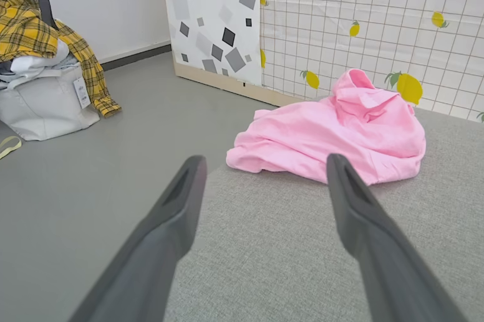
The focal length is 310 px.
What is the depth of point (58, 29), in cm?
106.5
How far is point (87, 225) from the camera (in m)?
0.790
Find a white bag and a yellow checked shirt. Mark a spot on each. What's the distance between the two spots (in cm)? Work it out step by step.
White bag: at (43, 109), depth ≈ 105.6 cm
Yellow checked shirt: at (6, 23), depth ≈ 90.9 cm
Gap in the image plane ≈ 25.0 cm
Depth gap = 105.6 - 90.9 = 14.7 cm
Distance = √(gap in the image plane² + depth gap²) = √(25.0² + 14.7²) = 29.0 cm
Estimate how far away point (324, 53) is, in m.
1.058
